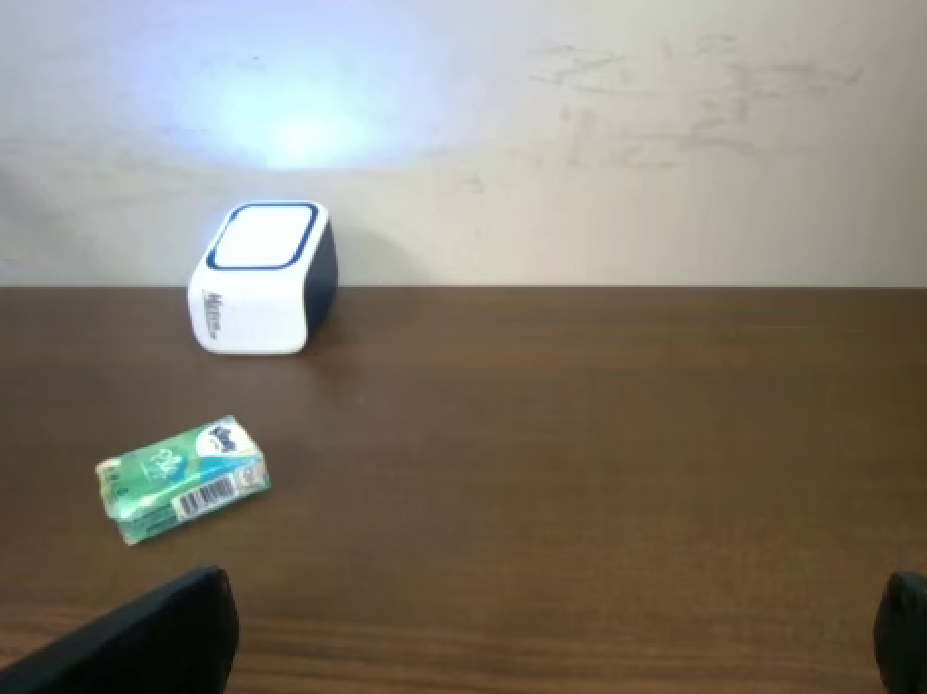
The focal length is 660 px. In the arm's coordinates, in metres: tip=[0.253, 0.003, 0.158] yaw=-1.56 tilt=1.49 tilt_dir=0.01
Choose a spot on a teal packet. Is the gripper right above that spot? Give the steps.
Teal packet: pixel (179, 478)
Where the gripper would land: below the picture
Gap right in the picture ≈ -0.200 m
Gap up in the picture ≈ 0.202 m
Picture right, in the arm's axes = (cos(yaw), sin(yaw)) = (cos(-1.56), sin(-1.56)) = (0.011, -1.000)
Picture up, in the arm's axes = (-sin(yaw), cos(yaw)) = (1.000, 0.011)
Move = gap right × picture right + gap up × picture up = -0.200 × (0.011, -1.000) + 0.202 × (1.000, 0.011) = (0.200, 0.202) m
New position = tip + move = (0.253, 0.003) + (0.200, 0.202) = (0.453, 0.205) m
Distance to move = √(0.200² + 0.202²) = 0.284 m
Lined up (within 0.02 m)? 0.284 ≥ 0.02, so no
